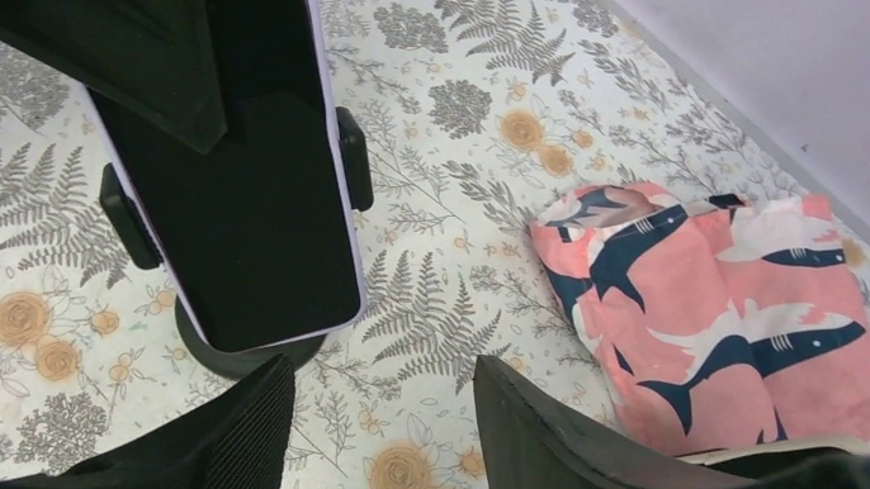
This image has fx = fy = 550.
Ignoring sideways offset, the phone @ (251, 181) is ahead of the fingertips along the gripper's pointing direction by 0.08m.
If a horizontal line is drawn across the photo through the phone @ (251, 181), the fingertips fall below it.
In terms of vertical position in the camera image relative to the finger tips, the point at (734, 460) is further down.
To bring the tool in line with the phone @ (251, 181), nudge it left.
